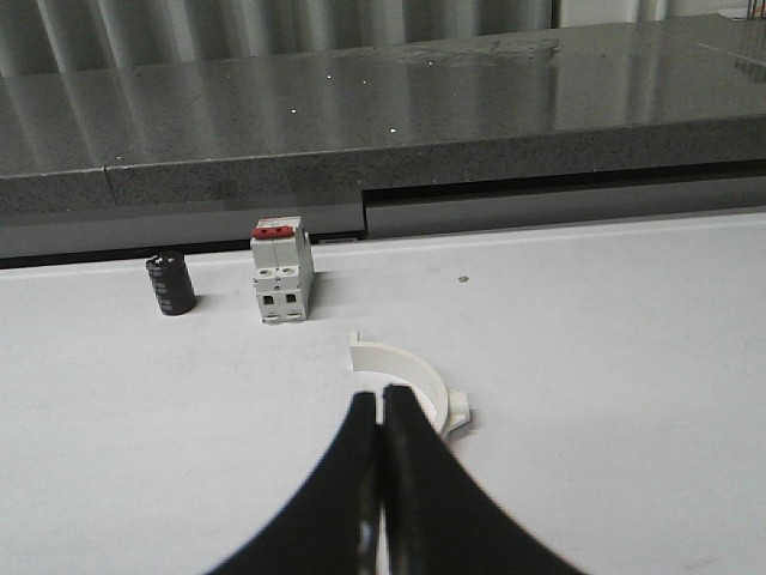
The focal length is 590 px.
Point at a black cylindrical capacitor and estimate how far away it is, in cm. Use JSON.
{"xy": [169, 274], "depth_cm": 47.9}
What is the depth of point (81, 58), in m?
1.086
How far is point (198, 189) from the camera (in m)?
0.546
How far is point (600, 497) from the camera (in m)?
0.303
